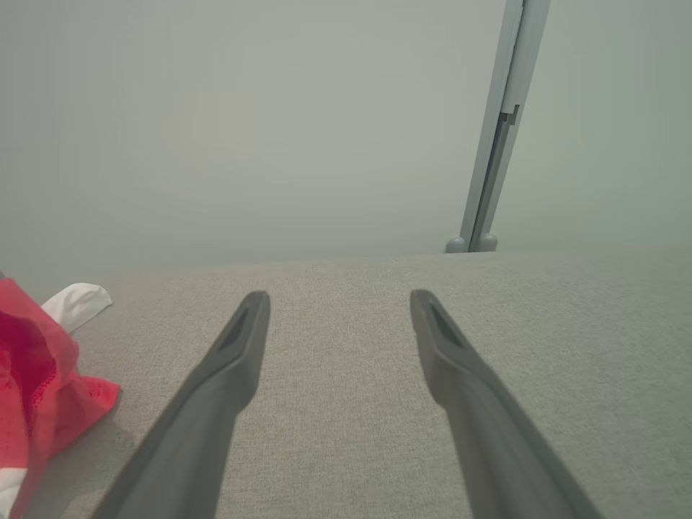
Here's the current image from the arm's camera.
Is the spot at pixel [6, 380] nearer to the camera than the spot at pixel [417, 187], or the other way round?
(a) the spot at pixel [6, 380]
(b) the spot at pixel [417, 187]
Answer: a
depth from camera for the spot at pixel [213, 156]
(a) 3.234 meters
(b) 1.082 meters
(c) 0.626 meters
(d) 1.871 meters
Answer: c
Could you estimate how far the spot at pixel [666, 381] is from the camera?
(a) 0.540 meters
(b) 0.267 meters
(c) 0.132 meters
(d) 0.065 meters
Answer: b
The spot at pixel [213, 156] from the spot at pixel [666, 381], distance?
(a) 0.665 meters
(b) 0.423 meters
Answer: a
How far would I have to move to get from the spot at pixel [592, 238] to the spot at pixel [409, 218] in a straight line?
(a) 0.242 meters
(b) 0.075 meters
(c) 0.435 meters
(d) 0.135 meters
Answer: c
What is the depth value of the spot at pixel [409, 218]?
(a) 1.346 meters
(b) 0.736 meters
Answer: b
